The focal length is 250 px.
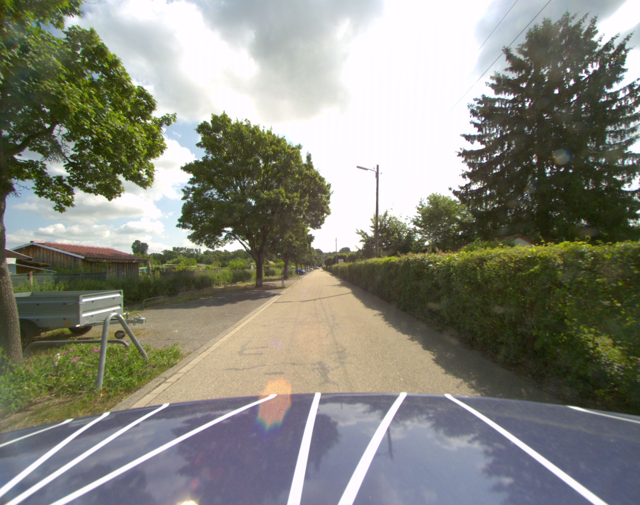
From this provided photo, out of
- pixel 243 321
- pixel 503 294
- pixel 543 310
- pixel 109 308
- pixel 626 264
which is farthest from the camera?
pixel 243 321

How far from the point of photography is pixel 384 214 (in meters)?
21.1

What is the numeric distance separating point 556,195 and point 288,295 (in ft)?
56.8

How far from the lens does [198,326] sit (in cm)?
723

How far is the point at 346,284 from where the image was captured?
20835 mm

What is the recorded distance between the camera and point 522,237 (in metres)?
13.5

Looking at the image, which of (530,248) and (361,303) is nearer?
(361,303)

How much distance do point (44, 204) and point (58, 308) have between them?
7.62 ft

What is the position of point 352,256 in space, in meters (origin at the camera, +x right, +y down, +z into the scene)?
(7.27, 0.98, 56.08)

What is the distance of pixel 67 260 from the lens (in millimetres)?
12345

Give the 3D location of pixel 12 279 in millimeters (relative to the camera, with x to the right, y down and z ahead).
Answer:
(-9855, 864, 8033)

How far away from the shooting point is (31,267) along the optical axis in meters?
10.4

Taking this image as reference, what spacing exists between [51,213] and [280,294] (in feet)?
35.2

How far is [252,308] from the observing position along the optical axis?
10.1m

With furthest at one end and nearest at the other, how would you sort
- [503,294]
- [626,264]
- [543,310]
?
[503,294] > [543,310] > [626,264]

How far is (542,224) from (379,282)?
12.3 meters

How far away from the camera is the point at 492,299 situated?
3807 millimetres

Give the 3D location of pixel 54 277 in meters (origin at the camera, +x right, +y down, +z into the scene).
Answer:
(-9.85, 0.94, 9.30)

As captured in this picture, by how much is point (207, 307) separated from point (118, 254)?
9996 mm

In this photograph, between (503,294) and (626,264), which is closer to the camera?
(626,264)

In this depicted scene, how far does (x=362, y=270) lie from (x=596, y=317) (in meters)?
13.4

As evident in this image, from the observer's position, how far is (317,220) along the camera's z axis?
67.4 ft

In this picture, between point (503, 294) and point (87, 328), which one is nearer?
point (503, 294)
